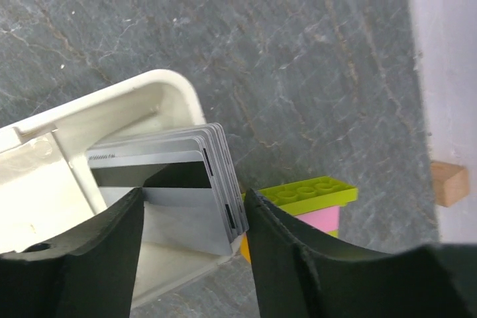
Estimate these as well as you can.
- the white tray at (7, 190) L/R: left
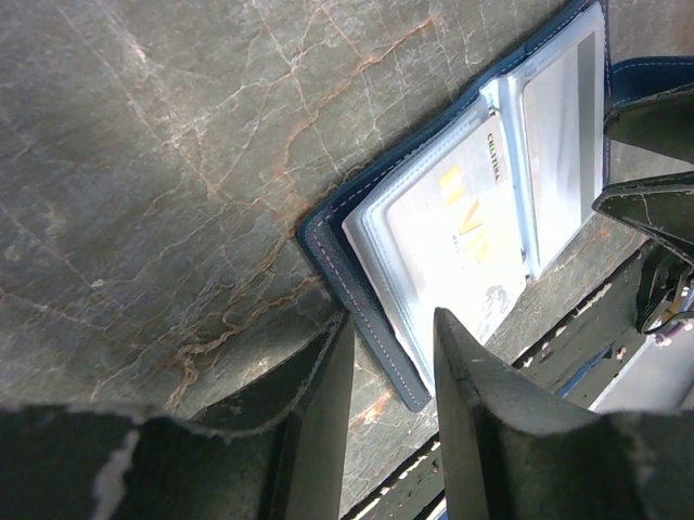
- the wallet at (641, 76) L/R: right
